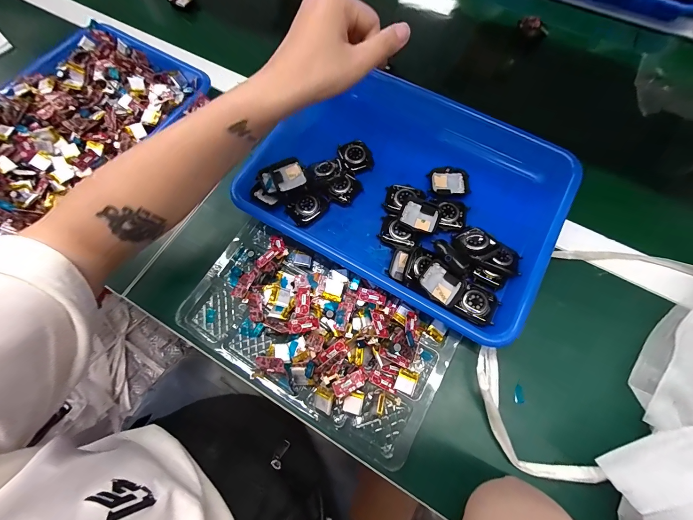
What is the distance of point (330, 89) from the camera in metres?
0.219

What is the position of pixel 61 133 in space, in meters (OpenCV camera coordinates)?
(-0.356, -0.158, 0.365)

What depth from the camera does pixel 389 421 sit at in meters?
0.275

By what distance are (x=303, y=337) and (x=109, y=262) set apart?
0.178m

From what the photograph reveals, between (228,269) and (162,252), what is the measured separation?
0.090m

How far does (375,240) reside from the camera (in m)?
0.317

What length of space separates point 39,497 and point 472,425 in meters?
0.299

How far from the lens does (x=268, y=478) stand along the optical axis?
0.321 metres

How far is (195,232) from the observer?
1.184 ft

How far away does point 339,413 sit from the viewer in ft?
0.920

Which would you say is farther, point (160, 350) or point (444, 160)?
point (160, 350)

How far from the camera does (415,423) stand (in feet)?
0.869

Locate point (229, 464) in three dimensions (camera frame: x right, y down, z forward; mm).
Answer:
(-126, 220, 314)

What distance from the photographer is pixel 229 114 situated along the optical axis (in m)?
0.214

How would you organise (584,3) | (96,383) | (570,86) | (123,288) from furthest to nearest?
1. (570,86)
2. (96,383)
3. (584,3)
4. (123,288)

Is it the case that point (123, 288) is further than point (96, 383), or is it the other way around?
point (96, 383)

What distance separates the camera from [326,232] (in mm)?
323

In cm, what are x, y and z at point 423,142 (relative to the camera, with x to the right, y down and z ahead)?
(9.7, -14.8, 36.9)

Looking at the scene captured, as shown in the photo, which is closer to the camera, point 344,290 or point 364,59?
point 364,59

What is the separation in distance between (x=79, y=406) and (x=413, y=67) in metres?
1.240

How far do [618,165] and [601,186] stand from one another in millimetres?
71

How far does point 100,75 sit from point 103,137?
10.9 centimetres

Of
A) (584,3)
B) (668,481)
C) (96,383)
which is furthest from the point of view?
(96,383)
